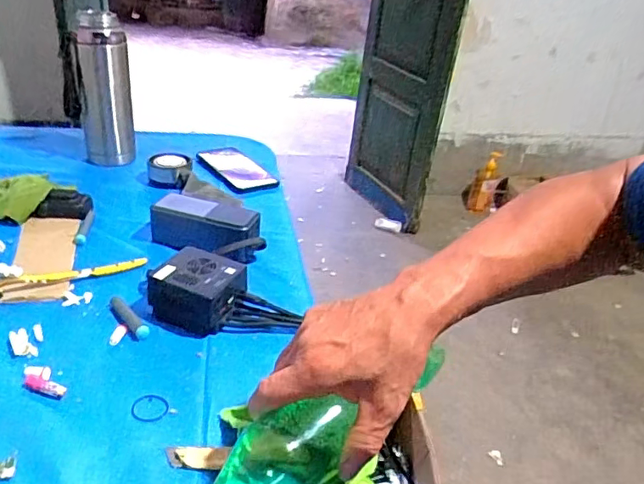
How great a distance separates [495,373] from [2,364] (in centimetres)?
122.5

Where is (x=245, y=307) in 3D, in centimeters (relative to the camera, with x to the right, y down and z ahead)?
(-7.8, 6.7, 52.3)

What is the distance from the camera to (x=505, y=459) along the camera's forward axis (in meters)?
1.192

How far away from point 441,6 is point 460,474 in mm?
1351

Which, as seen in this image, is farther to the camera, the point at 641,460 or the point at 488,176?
the point at 488,176

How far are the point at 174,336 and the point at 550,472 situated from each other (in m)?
1.037

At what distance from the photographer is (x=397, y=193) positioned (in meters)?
2.133

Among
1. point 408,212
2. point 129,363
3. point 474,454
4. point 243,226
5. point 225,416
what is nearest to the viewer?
point 225,416

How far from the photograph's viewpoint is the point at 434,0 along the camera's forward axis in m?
1.715

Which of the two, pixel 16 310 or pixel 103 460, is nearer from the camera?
pixel 103 460

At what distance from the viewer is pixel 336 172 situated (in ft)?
7.893

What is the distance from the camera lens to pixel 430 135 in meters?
2.043

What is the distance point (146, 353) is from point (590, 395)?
131.3cm

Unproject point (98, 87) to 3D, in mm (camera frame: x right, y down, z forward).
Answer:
(-341, -233, 785)

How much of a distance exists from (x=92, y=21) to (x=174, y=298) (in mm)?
489

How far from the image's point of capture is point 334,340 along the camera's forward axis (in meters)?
0.345

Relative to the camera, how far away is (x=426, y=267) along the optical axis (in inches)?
14.88

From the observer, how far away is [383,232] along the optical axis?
1981mm

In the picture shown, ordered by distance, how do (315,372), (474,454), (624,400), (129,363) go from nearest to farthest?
1. (315,372)
2. (129,363)
3. (474,454)
4. (624,400)

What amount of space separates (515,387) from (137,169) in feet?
3.559

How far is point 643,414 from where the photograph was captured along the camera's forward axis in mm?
1354

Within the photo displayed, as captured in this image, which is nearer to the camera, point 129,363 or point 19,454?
point 19,454

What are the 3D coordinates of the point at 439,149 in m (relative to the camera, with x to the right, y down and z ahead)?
(0.446, -0.349, 2.095)
